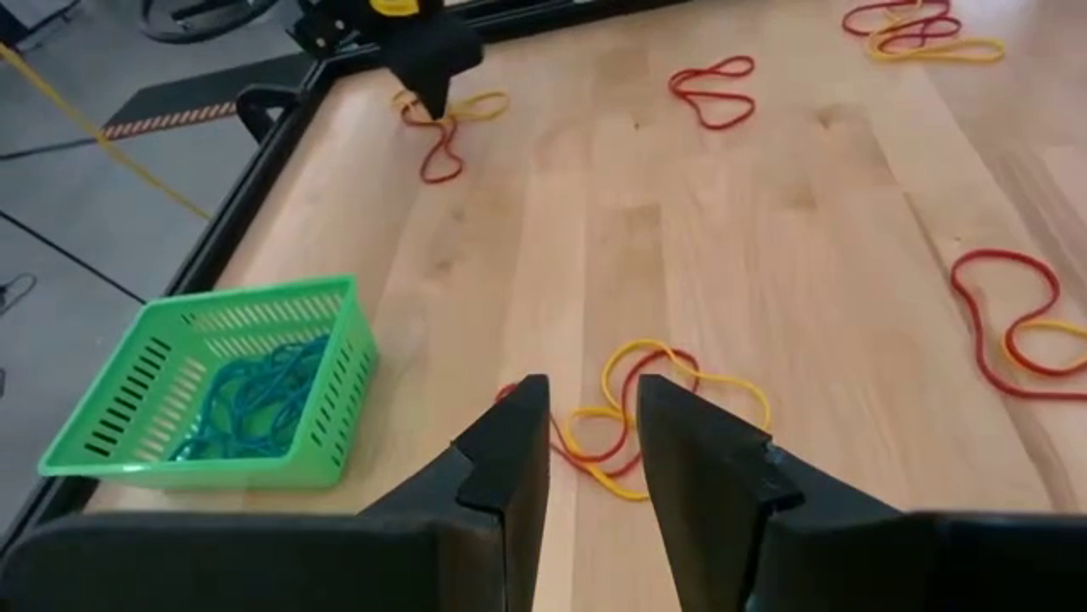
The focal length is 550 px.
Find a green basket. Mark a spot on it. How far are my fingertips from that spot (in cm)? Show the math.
Where the fingertips would meet: at (599, 407), depth ≈ 11.0 cm
Green basket: at (201, 330), depth ≈ 35.0 cm
Ahead = object depth - fingertip depth = 35.0 - 11.0 = 24.0 cm
Right of the fingertips ≈ -23.2 cm
Down from the fingertips ≈ -0.7 cm
Distance = sqrt(ahead^2 + right^2 + down^2) = sqrt(24.0^2 + (-23.2)^2 + (-0.7)^2) = 33.4 cm
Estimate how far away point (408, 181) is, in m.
0.454
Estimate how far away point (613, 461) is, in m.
0.264
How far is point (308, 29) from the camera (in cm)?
37.8
